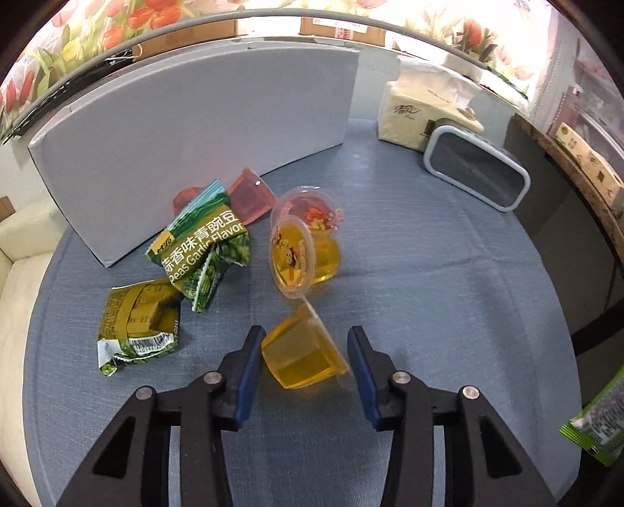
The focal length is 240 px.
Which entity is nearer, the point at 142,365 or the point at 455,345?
the point at 142,365

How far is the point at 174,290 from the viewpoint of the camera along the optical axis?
0.125m

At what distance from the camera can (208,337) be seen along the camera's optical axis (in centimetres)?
12.7

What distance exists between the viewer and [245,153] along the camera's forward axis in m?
0.178

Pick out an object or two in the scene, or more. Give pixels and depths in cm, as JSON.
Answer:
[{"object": "white box", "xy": [195, 137], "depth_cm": 13.5}, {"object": "pink jelly cup", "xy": [248, 195], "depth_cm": 15.1}, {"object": "yellow jelly cup", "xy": [302, 353], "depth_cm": 10.0}, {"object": "tissue box", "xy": [423, 111], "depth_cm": 22.3}, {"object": "red-lidded cup", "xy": [310, 209], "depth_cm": 14.8}]

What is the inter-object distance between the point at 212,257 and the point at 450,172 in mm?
266

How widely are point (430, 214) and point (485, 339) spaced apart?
4.91 inches

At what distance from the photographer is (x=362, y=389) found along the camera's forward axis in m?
0.087

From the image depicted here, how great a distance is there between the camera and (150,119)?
10.1 cm

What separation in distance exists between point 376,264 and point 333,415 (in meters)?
0.104

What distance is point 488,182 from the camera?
0.688ft

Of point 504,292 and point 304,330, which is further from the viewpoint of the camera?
point 504,292

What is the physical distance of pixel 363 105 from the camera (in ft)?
1.246

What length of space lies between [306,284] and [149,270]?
116mm

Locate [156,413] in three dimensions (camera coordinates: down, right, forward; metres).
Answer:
(0.049, -0.052, 0.059)

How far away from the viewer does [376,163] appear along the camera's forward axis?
243 mm

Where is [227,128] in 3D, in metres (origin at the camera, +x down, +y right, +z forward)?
(-0.104, -0.059, 0.148)

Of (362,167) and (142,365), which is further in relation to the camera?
(362,167)
